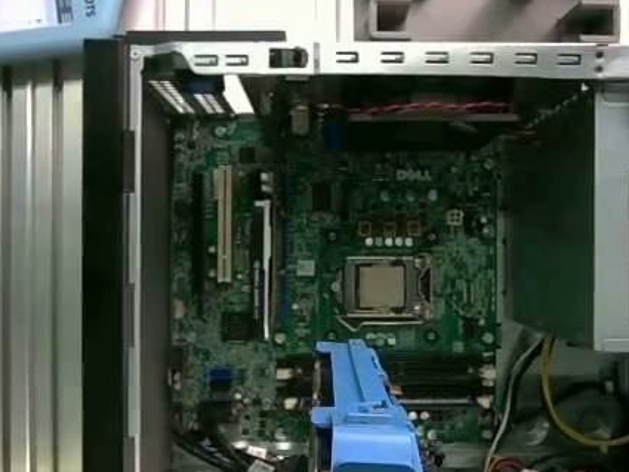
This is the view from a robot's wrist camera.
Looking through the camera, the spot at pixel x=461, y=116 is about 300 mm away.
Looking through the camera, the spot at pixel x=62, y=381 is about 455 mm away.
Looking through the camera, the spot at pixel x=18, y=332 is about 457 mm away.
